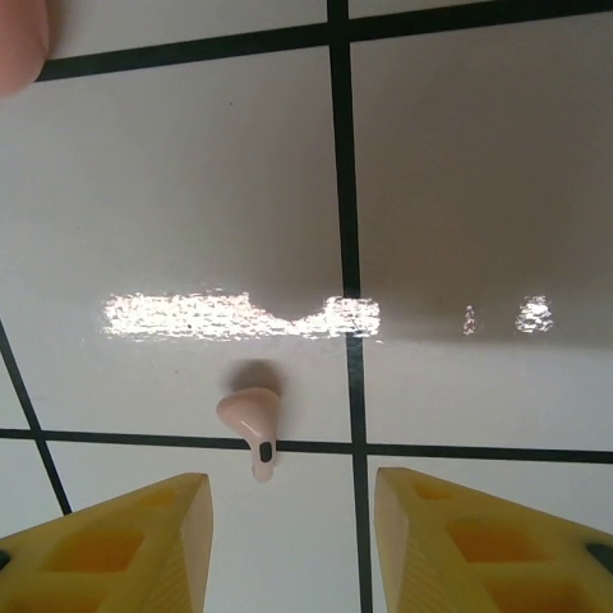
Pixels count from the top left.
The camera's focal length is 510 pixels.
Q: In an unaltered print of this photo, which half, right or left, should you tell a friend to check for the tile at x=134, y=201?
A: left
Q: Suppose someone rolled the tile at x=134, y=201 directly at the earbud at x=248, y=411. Would it head toward the right or left of the photo?
A: right
Q: If this photo were flipped upside down, would the earbud at x=248, y=411 appear above the tile at x=134, y=201?
A: yes
